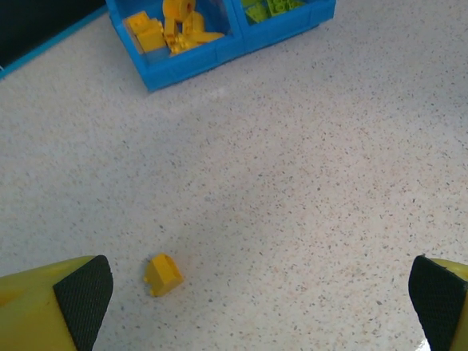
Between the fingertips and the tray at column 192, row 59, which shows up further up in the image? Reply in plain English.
The tray at column 192, row 59 is further up in the image.
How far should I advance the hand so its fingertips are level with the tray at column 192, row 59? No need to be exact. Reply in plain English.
I'd say 380 millimeters.
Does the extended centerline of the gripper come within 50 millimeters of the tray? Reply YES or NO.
NO
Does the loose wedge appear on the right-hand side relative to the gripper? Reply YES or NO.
NO
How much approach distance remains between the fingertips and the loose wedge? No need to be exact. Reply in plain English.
Close to 160 millimeters.
